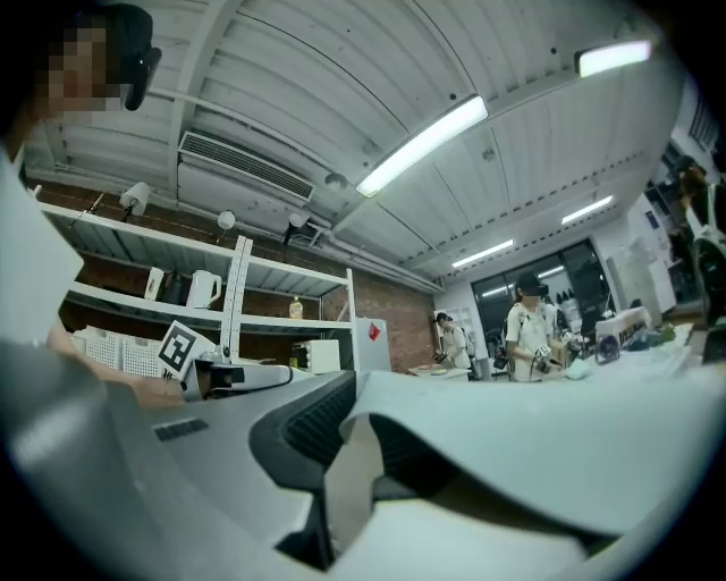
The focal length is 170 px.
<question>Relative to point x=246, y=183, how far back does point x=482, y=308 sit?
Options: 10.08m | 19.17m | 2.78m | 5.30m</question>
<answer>2.78m</answer>
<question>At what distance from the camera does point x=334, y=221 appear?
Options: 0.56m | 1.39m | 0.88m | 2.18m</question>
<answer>2.18m</answer>
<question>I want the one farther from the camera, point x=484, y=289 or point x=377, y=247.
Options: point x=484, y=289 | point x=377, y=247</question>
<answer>point x=484, y=289</answer>
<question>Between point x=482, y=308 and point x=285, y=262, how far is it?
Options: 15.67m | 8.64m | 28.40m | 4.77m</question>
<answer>4.77m</answer>
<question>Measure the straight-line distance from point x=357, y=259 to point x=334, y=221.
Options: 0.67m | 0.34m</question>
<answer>0.67m</answer>
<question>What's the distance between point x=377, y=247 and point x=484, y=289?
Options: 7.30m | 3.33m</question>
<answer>3.33m</answer>
